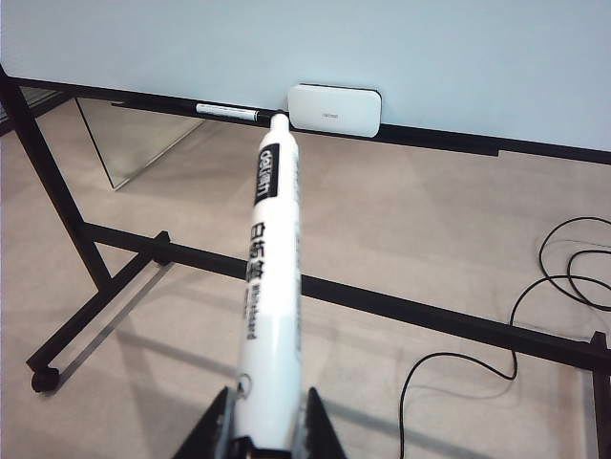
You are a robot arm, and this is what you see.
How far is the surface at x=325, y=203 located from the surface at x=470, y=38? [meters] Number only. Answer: 1.186
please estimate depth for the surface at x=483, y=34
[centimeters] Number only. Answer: 48.0
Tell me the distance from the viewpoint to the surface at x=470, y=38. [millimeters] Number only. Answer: 487
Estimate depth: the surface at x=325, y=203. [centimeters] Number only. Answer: 166.1
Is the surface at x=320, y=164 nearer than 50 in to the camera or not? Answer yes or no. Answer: no
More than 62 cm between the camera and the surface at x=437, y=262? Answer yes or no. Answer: yes
